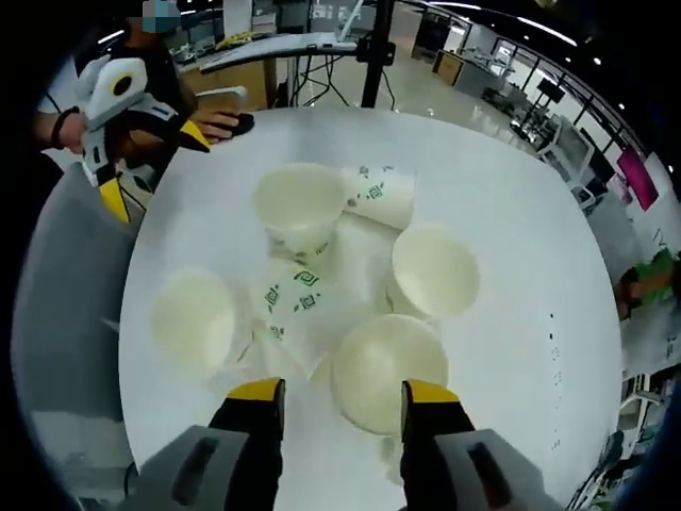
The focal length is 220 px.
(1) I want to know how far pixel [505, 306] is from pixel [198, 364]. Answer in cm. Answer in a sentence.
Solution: The distance of pixel [505, 306] from pixel [198, 364] is about 32.9 cm.
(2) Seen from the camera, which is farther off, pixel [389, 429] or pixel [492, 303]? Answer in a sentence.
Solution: In this photo, of pixel [389, 429] and pixel [492, 303], the more distant one is pixel [492, 303].
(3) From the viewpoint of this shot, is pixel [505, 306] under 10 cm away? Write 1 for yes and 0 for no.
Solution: 0
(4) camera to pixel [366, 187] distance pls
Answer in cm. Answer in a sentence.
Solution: Pixel [366, 187] lies at roughly 21.0 cm from the camera.
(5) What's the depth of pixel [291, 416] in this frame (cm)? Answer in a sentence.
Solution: Pixel [291, 416] sits 16.5 cm from the camera.
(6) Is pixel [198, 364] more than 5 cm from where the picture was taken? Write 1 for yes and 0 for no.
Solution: 1
